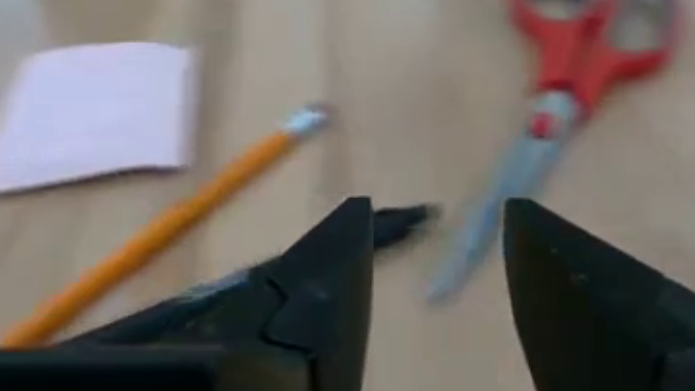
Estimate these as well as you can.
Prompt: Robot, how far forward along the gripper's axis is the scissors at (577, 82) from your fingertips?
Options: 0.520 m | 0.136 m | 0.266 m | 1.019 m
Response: 0.136 m

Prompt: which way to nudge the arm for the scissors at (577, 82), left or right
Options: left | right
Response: right

